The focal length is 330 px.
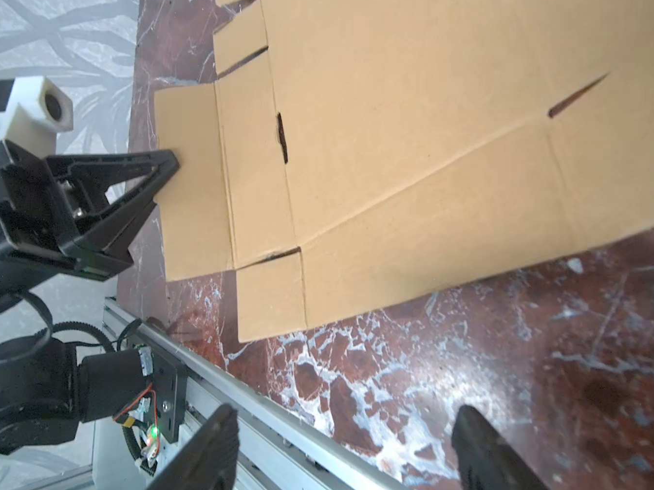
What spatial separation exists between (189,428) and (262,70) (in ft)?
1.004

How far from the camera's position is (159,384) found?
35.9cm

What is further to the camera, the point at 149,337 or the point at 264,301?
the point at 149,337

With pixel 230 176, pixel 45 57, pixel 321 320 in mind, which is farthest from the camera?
pixel 45 57

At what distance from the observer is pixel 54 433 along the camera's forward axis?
313mm

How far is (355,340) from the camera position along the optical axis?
0.577ft

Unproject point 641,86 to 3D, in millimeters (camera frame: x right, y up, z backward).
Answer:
(95, 45, -93)

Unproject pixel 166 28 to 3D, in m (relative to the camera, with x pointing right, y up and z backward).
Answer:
(-0.223, 0.284, -0.461)

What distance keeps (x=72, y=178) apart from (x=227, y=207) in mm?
101

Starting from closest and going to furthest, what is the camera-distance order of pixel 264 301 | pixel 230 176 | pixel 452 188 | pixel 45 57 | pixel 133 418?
pixel 452 188, pixel 264 301, pixel 230 176, pixel 133 418, pixel 45 57

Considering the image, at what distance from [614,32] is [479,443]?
122 millimetres

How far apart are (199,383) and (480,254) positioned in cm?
28.8

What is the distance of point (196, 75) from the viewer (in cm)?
36.8

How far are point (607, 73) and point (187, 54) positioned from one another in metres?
0.420

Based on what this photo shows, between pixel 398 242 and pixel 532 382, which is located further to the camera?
pixel 398 242

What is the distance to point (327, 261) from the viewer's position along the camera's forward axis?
0.191 meters

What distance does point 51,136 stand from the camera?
0.870ft

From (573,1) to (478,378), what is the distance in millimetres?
131

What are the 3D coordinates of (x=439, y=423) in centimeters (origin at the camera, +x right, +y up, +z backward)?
(4.7, -7.0, -13.8)

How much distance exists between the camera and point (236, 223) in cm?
24.8

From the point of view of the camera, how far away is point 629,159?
0.312 ft

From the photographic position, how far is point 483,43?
0.129m

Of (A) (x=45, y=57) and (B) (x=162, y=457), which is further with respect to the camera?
(A) (x=45, y=57)
